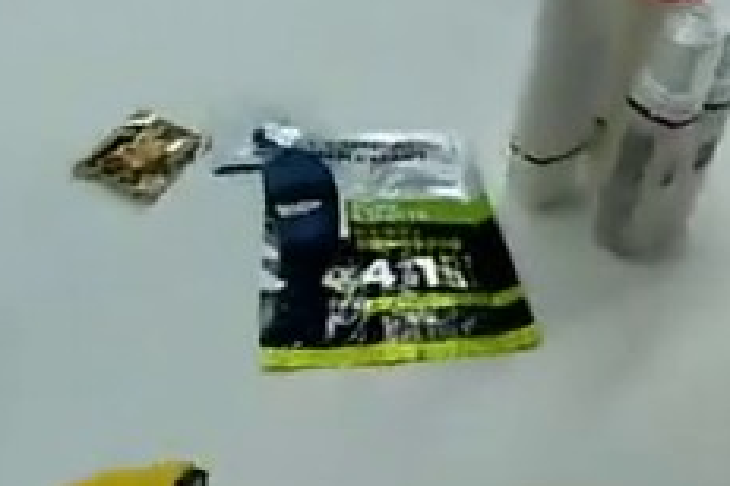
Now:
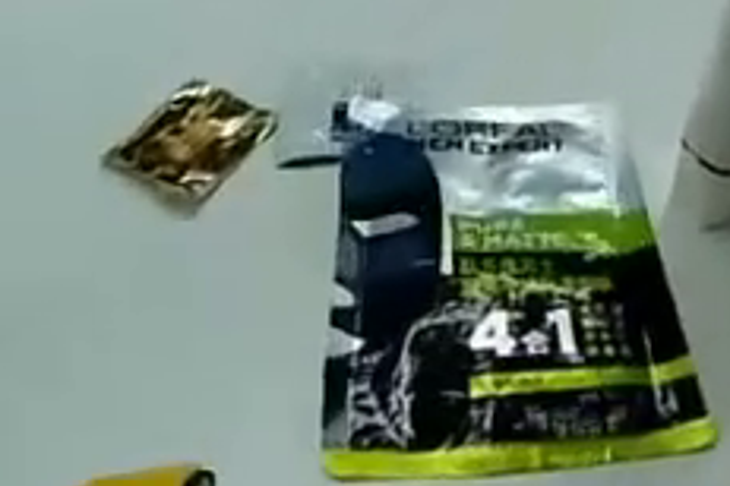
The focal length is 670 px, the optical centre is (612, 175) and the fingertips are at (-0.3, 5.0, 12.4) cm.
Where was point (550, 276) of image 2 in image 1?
[419, 238]
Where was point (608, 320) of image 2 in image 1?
[460, 264]
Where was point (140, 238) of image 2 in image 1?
[102, 229]
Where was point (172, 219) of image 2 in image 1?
[132, 211]
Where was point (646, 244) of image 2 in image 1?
[487, 218]
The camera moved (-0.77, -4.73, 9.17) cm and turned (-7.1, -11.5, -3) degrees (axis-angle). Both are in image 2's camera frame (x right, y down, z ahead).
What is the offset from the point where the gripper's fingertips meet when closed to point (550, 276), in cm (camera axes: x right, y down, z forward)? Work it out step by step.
Same point in image 1: (419, 238)
Lens distortion: small
With the camera's turn undone = (419, 238) rotated by (7.1, 11.5, 3) degrees = (558, 147)
Shift in y = 147 - 276 = -129 px
Pixels from centre = 147 - 175 = -28 px
Depth = (focal length × move down - pixels from centre × move ahead) / shift = (670 × (-4.73) - (-28) × 9.17) / (-129) = (-3169.1 - (-256.76)) / (-129) = -2912.34 / (-129) = 22.6 cm
Right of the camera = (x - centre x) × depth / focal length = (550 - 612) × 22.6 / 670 = -2.1 cm
Down from the camera = (y - centre y) × depth / focal length = (276 - 175) × 22.6 / 670 = 3.4 cm
Offset = (right, down, depth) - fingertips = (-2.1, 3.4, 22.6) - (-0.3, 5.0, 12.4) = (-1.8, -1.6, 10.2) cm
Between the fingers? no
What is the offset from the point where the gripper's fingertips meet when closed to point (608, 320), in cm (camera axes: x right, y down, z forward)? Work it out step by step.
Same point in image 1: (460, 264)
Lens distortion: small
With the camera's turn undone = (460, 264) rotated by (7.1, 11.5, 3) degrees = (596, 175)
Shift in y = 175 - 320 = -145 px
Pixels from centre = 175 - 175 = 0 px
Depth = (focal length × move down - pixels from centre × move ahead) / shift = (670 × (-4.73) - 0 × 9.17) / (-145) = (-3169.1 - 0) / (-145) = -3169.1 / (-145) = 21.9 cm
Right of the camera = (x - centre x) × depth / focal length = (608 - 612) × 21.9 / 670 = -0.1 cm
Down from the camera = (y - centre y) × depth / focal length = (320 - 175) × 21.9 / 670 = 4.7 cm
Offset = (right, down, depth) - fingertips = (-0.1, 4.7, 21.9) - (-0.3, 5.0, 12.4) = (0.2, -0.3, 9.5) cm
Between the fingers? no
